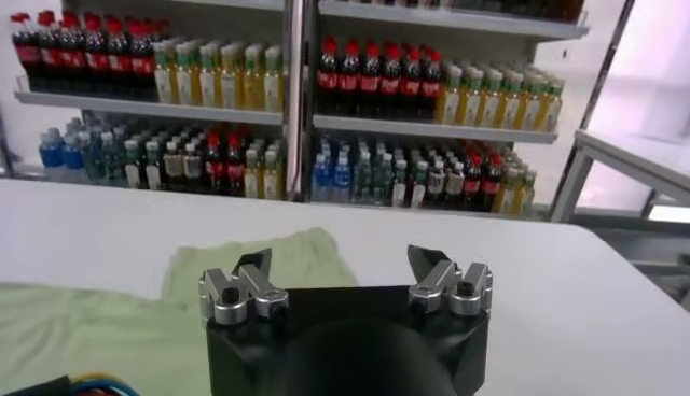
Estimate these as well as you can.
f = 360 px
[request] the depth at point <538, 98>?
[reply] ~1.23 m
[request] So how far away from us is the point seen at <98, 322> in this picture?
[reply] ~0.29 m
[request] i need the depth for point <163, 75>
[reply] ~1.18 m
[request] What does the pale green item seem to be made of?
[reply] It seems to be made of soft fabric.
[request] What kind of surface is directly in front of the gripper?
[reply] A white tabletop
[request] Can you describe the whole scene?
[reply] A black gripper with two silver-jointed fingers reaches over a white table with a pale green cloth lying on it. Behind the table, shelves hold rows of bottled drinks, including dark ones with red caps and labels and yellow ones. Part of another table or stand is visible on the right.
